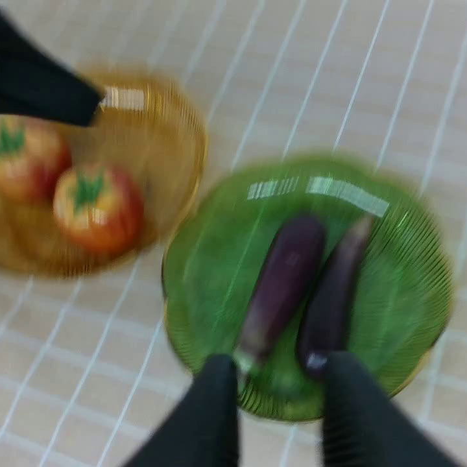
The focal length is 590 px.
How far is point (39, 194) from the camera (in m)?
0.508
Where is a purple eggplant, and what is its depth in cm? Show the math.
Location: (323, 328)
Endpoints: (313, 378), (345, 231)
Apparent span = sqrt((345 - 313)^2 + (378 - 231)^2) = 150 px
Physical span: about 11.5 cm
Distance = focal length * physical span / apparent span = 590 * 11.5 / 150 = 45.2 cm
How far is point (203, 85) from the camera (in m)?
0.565
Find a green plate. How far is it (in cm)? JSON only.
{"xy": [317, 183], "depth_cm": 50.2}
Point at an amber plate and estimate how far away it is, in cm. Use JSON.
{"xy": [147, 133], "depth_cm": 53.6}
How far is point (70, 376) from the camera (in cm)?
48.4
